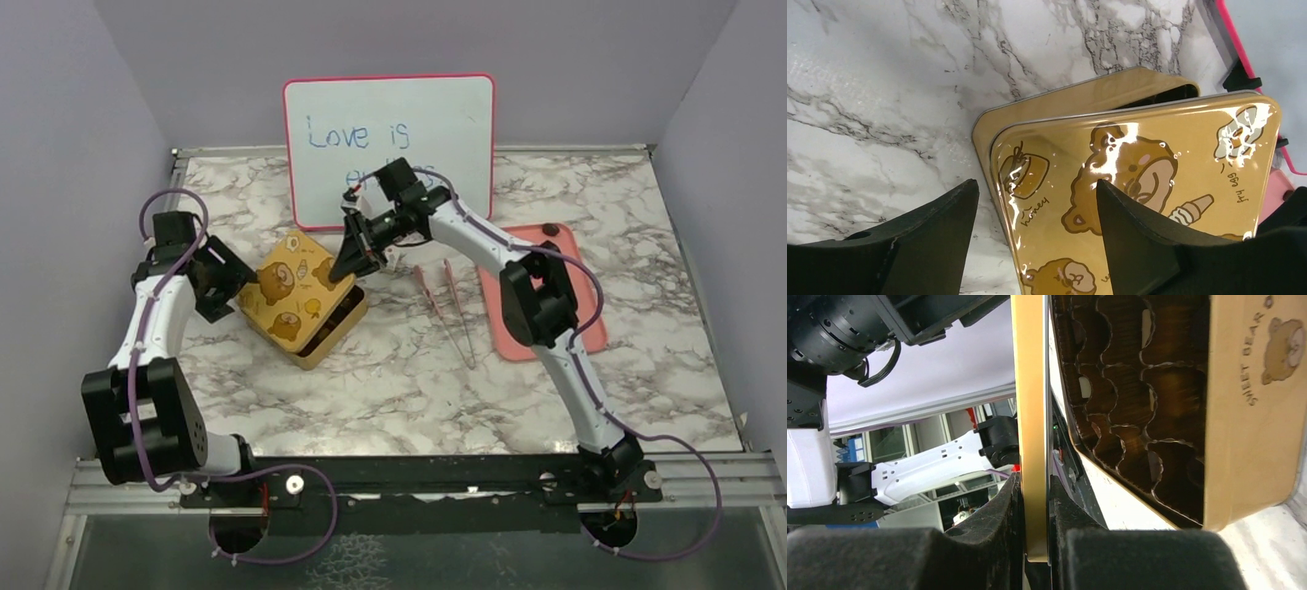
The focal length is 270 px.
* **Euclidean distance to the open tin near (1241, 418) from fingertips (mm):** 99
